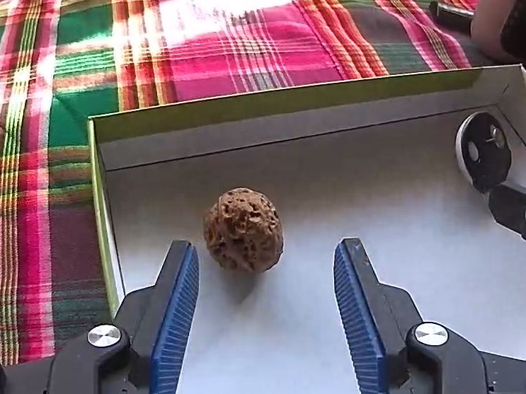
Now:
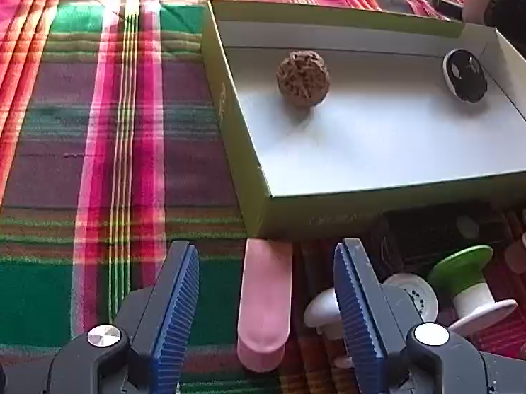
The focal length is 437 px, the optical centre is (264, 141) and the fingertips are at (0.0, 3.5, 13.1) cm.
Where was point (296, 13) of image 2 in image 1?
[232, 106]
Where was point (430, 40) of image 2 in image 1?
[435, 99]
